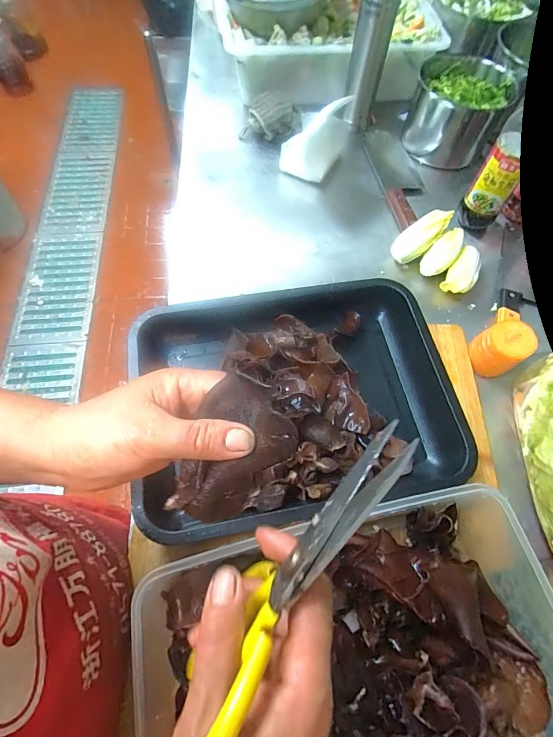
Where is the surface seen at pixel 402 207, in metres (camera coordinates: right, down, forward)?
(0.218, -0.279, 0.621)

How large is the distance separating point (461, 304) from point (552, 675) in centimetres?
44.5

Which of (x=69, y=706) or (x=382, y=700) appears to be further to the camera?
(x=382, y=700)

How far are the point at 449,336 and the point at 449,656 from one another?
1.169 feet

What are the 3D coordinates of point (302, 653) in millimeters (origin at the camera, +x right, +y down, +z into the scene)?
(12, 137, 172)

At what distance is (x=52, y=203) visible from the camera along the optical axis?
1634mm

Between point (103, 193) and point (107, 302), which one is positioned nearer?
point (107, 302)

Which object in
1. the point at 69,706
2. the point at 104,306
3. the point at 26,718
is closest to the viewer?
the point at 26,718

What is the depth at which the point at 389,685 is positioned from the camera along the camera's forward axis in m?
0.30

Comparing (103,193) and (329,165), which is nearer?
(329,165)

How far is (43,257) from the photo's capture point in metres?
1.51

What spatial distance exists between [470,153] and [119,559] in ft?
2.84

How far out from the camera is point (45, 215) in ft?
5.27

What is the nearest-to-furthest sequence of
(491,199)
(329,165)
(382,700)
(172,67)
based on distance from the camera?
(382,700) → (491,199) → (329,165) → (172,67)

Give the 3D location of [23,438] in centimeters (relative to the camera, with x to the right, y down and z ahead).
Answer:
(-14.3, 3.9, 20.2)

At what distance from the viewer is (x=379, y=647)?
32.5cm

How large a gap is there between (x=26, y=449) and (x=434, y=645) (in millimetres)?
357

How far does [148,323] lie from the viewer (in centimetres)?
43.4

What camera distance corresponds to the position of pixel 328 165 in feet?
2.15

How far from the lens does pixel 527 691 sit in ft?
0.99

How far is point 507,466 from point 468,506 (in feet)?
0.35

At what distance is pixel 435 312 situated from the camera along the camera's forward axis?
564 millimetres

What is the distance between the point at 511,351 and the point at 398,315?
140 mm
